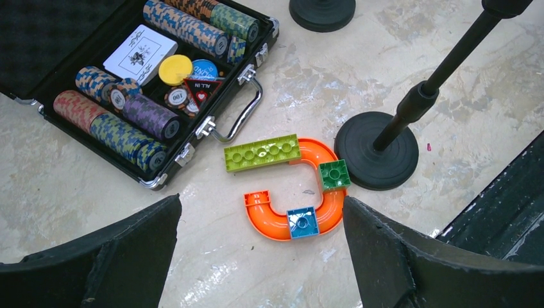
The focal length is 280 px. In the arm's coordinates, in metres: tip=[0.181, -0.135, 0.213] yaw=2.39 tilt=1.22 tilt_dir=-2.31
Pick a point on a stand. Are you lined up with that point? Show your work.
Stand: at (322, 15)
Spot straight below the gripper: (275, 236)
Offset right in the image ≈ 0.076 m
Offset up in the image ≈ 0.339 m
Image right, in the arm's axes = (cos(yaw), sin(yaw)) = (cos(2.39), sin(2.39)) = (-0.731, 0.683)
Image up, in the arm's axes = (-sin(yaw), cos(yaw)) = (-0.683, -0.731)
Move = offset right · image right + offset up · image up = 0.076 · (-0.731, 0.683) + 0.339 · (-0.683, -0.731) = (-0.287, -0.196) m
Target = tip + move = (0.181, -0.135) + (-0.287, -0.196) = (-0.106, -0.331) m
Length of the move = √((-0.287)² + (-0.196)²) = 0.348 m
Lined up (within 0.02 m)? 0.348 ≥ 0.02, so no
